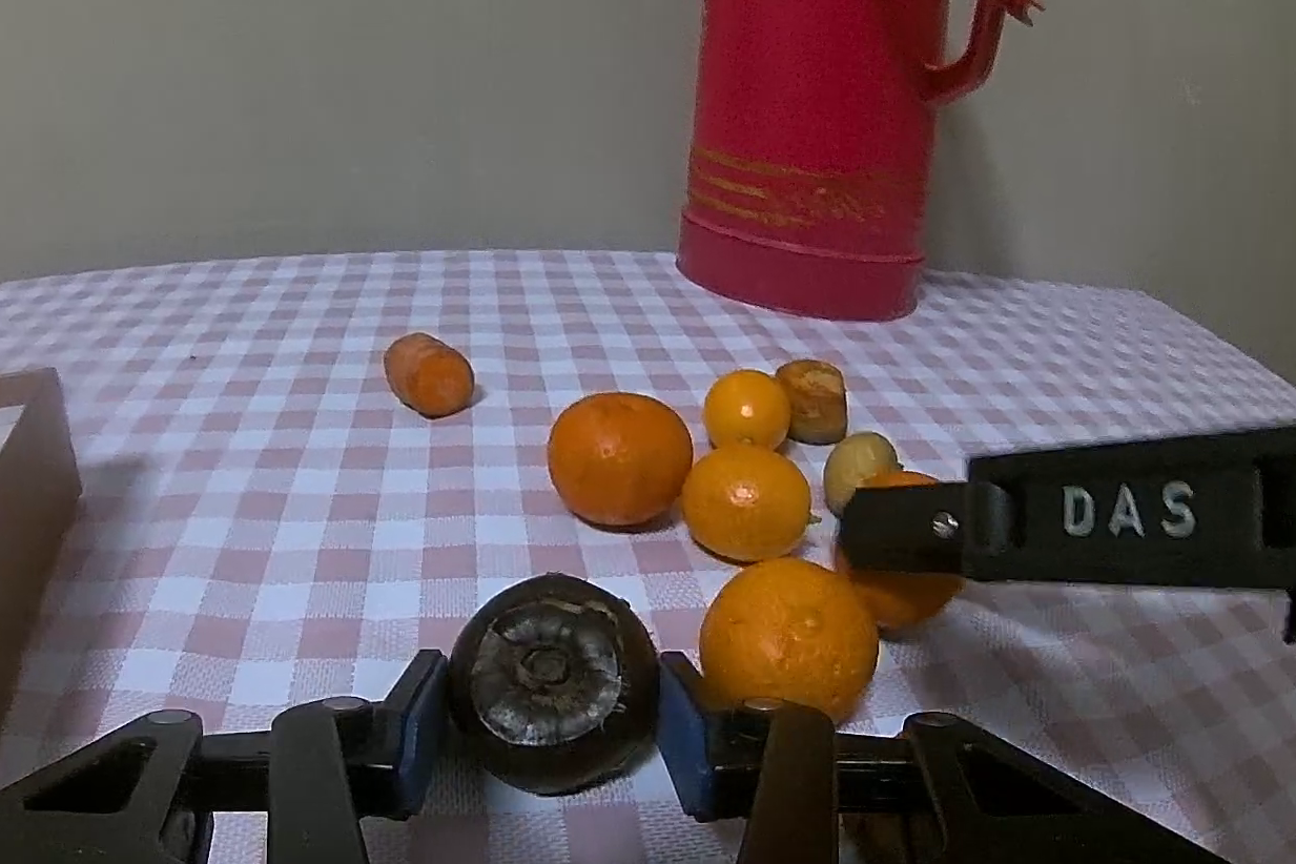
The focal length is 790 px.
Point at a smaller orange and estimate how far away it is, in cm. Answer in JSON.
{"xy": [748, 406], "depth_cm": 25.6}
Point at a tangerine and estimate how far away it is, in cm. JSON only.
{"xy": [619, 453], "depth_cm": 21.4}
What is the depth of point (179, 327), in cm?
36.4
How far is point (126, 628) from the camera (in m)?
0.18
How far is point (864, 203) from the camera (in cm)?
37.4
